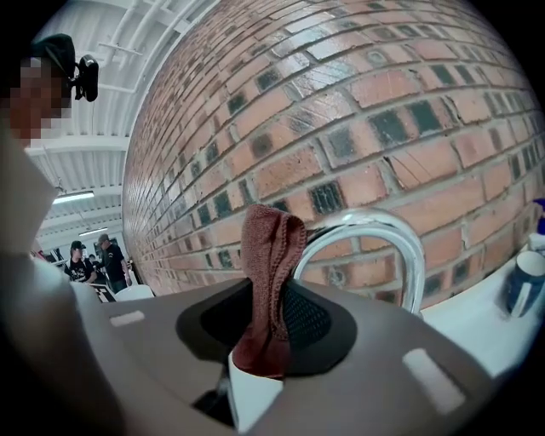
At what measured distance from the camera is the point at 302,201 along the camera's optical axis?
0.190m

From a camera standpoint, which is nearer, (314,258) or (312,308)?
(312,308)

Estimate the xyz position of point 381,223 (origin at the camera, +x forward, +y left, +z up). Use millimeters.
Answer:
(78, -82, -6)

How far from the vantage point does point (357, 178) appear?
15.0cm

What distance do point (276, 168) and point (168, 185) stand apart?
436 millimetres

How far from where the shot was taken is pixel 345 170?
0.508 ft

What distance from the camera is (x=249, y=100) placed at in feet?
0.647

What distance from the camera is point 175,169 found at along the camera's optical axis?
35.2 cm

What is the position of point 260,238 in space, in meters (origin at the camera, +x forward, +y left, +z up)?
(0.101, 0.009, -0.018)

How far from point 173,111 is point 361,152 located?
0.611 m

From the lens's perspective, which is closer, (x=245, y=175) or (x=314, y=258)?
(x=314, y=258)

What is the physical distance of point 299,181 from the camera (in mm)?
186

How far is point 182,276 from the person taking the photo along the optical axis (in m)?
0.465

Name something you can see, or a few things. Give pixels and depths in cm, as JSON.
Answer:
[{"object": "faucet", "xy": [375, 220], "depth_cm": 8.0}]

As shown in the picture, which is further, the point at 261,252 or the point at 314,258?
the point at 314,258

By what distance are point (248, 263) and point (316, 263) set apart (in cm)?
13.7

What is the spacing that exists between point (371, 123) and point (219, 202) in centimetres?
30.6

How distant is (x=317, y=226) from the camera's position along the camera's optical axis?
0.609ft
